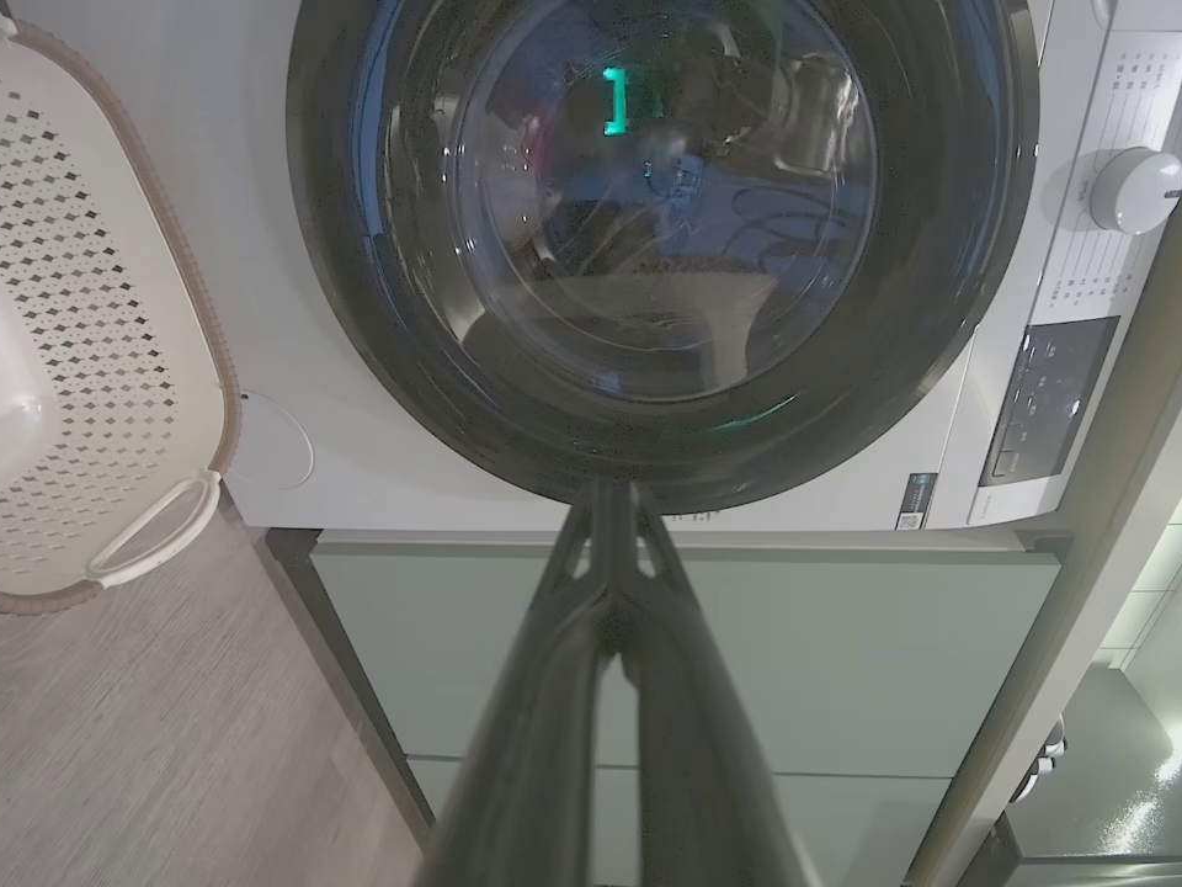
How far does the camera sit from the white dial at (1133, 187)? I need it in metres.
approximately 0.395 metres

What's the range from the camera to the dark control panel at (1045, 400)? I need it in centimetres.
approximately 50.1 centimetres

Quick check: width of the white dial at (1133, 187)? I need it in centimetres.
approximately 5.6 centimetres

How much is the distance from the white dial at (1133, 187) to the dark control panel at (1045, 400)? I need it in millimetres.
approximately 176 millimetres

